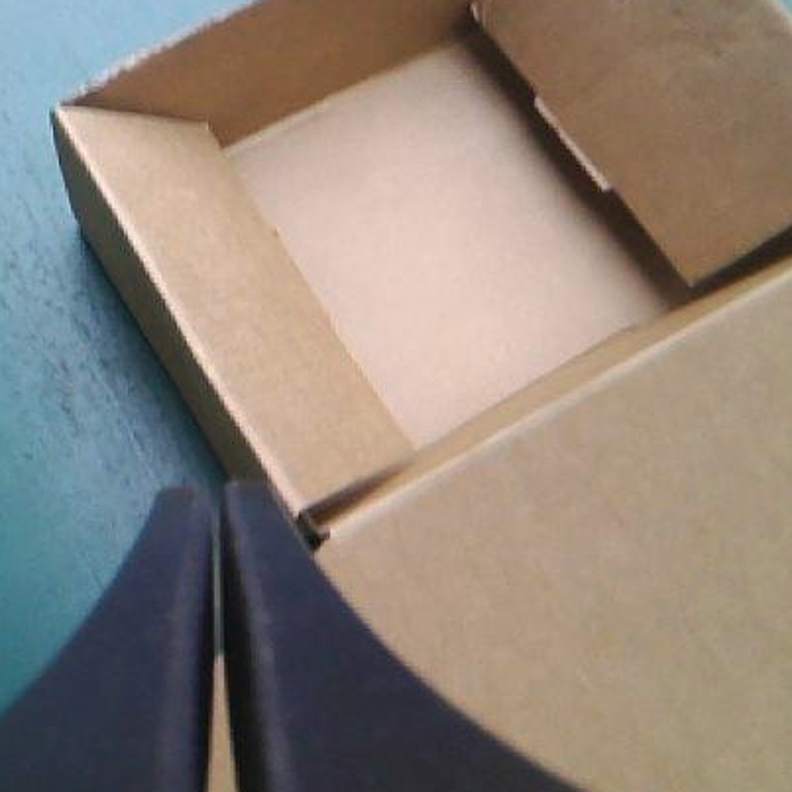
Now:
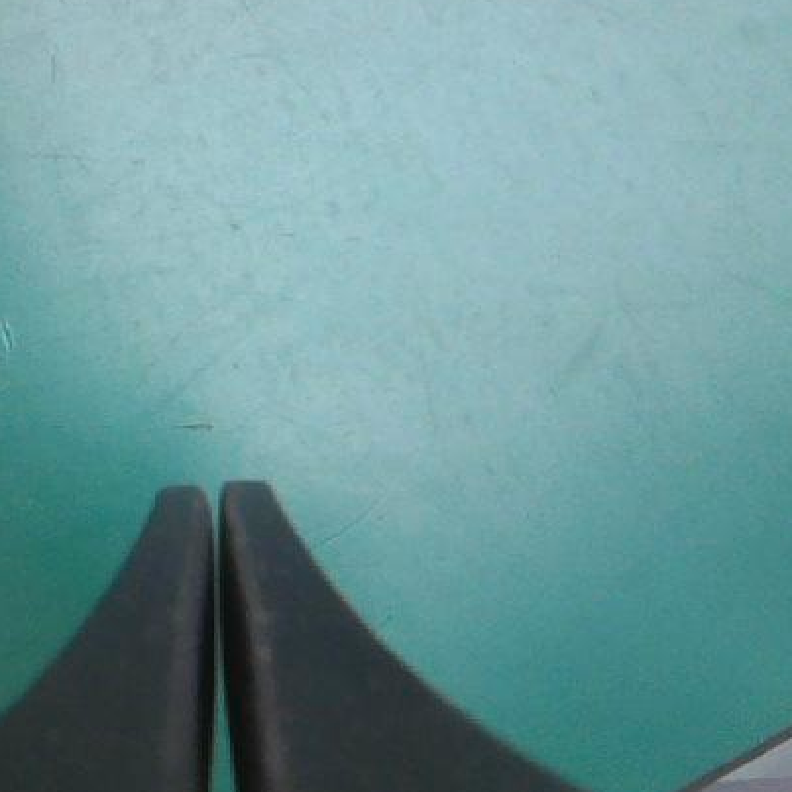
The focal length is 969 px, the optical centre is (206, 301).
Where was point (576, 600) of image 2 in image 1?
out of view
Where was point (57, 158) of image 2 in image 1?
hidden
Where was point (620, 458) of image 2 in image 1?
out of view
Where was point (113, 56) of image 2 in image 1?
hidden
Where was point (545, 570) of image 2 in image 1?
out of view
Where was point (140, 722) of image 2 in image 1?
on the gripper
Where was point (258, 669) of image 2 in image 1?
on the gripper
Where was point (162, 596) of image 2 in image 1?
on the gripper
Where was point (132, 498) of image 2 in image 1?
out of view
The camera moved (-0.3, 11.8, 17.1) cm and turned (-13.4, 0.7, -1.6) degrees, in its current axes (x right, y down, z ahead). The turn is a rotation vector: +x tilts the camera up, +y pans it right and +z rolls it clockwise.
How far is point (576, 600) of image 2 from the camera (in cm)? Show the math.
Match in image 1: out of view, so can't triangulate
Estimated depth ~ 23.9 cm
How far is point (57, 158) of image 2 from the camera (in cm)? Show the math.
Match in image 1: hidden, so can't triangulate
Estimated depth ~ 24.7 cm
